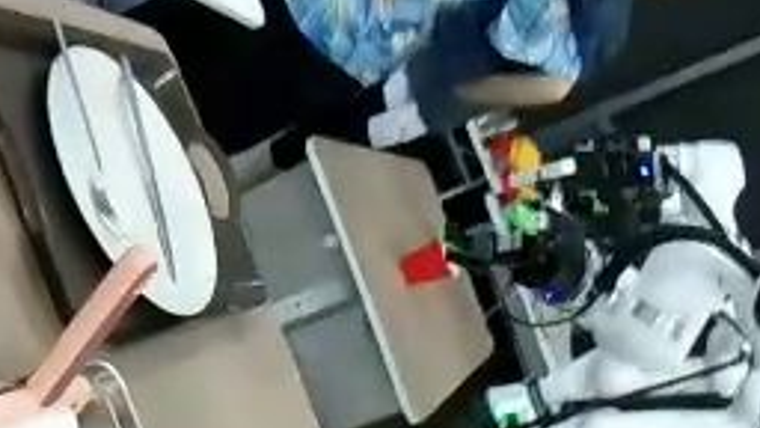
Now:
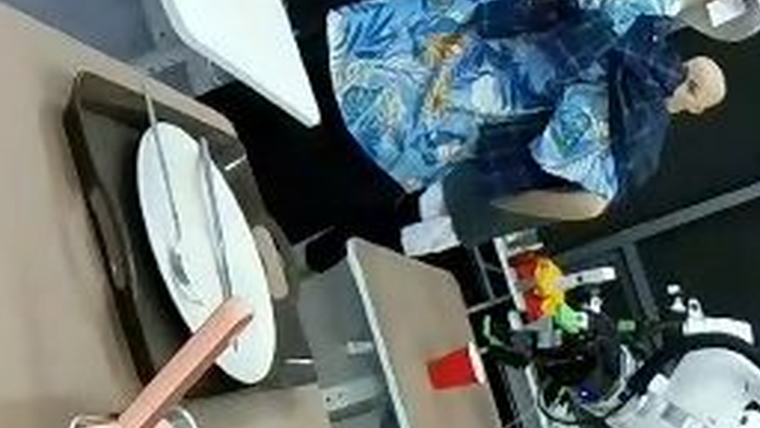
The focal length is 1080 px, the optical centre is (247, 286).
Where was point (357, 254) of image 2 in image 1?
[318, 153]
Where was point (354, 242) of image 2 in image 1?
[315, 141]
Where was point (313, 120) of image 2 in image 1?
[256, 21]
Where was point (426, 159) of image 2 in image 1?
[380, 50]
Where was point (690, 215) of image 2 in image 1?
[662, 86]
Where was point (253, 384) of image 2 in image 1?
[195, 315]
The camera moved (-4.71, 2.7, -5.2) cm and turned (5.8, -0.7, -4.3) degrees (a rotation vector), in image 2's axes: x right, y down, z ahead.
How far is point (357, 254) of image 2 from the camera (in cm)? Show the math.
In image 1: (318, 153)
Lens distortion: small
Without the rotation = (318, 153) rotated by (-5.8, 0.7, 4.3) degrees = (336, 269)
Shift in x = 336 - 357 = -21 px
Pixels from centre = 336 - 247 = 89 px
Depth = (focal length * move right - pixels from centre * move ahead) / shift = (1080 * (-4.71) - 89 * (-5.2)) / (-21) = (-5086.8 - (-462.8)) / (-21) = -4624 / (-21) = 220.2 cm
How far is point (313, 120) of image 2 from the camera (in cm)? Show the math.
In image 1: (256, 21)
Lens distortion: small
Without the rotation = (256, 21) rotated by (-5.8, 0.7, 4.3) degrees = (284, 136)
Shift in x = 284 - 313 = -29 px
Pixels from centre = 284 - 247 = 37 px
Depth = (focal length * move right - pixels from centre * move ahead) / shift = (1080 * (-4.71) - 37 * (-5.2)) / (-29) = (-5086.8 - (-192.4)) / (-29) = -4894.4 / (-29) = 168.8 cm
